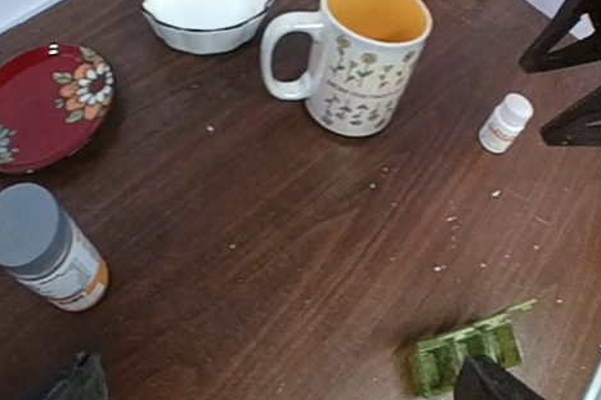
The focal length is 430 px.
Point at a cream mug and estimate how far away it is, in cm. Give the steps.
Position in the image: (341, 84)
Endpoints: (277, 17), (408, 77)
Span in pixels = sqrt((408 - 277)**2 + (77 - 17)**2) = 144 px
Actual span ~ 11.2 cm
Depth = focal length * actual span / span in pixels = 430 * 11.2 / 144 = 33.4 cm
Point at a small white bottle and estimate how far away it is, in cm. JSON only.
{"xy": [511, 116], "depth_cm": 35.9}
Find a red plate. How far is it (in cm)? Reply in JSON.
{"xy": [36, 111], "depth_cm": 37.2}
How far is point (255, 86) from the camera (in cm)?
41.7
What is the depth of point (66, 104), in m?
0.379
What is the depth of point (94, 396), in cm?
8.6
